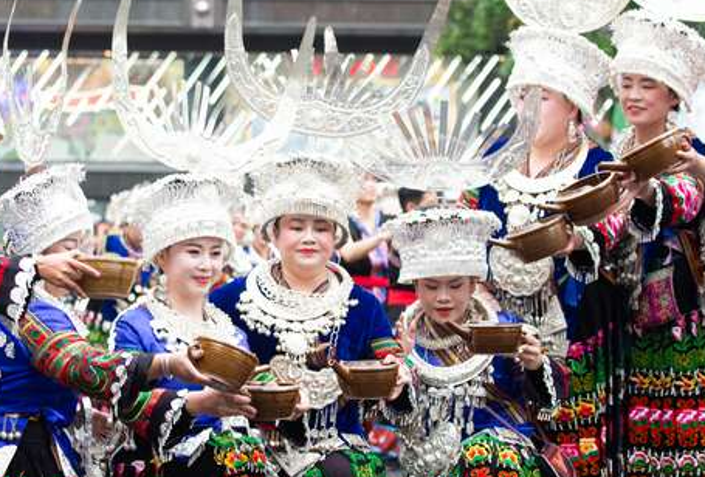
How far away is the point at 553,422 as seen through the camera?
23.4 ft

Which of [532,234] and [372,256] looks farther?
[372,256]

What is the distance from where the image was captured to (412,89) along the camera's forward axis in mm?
7334

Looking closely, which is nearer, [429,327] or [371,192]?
[429,327]

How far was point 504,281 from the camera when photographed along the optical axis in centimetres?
721

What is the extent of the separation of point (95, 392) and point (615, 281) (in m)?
2.07

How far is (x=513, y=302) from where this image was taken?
7.24 meters

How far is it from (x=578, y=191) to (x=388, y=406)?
1184mm

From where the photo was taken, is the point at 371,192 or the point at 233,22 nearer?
the point at 233,22

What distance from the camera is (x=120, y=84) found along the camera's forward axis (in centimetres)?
703

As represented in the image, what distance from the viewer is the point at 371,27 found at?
1297 inches

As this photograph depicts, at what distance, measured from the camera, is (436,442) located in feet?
23.0

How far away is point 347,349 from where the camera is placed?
277 inches

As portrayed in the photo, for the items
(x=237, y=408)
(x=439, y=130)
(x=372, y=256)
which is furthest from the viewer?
(x=372, y=256)

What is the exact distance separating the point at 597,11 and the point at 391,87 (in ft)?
2.57

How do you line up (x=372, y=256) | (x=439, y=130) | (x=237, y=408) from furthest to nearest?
(x=372, y=256), (x=439, y=130), (x=237, y=408)

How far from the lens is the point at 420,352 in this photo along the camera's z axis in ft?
23.3

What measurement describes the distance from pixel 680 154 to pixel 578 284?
2.81 feet

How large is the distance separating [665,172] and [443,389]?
1084mm

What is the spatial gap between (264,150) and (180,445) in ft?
3.78

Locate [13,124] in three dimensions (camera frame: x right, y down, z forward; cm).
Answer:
(-124, -42, 749)

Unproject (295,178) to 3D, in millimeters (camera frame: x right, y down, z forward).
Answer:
(-197, -205, 7062)

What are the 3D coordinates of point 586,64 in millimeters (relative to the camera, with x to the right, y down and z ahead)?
(829, -618, 7333)
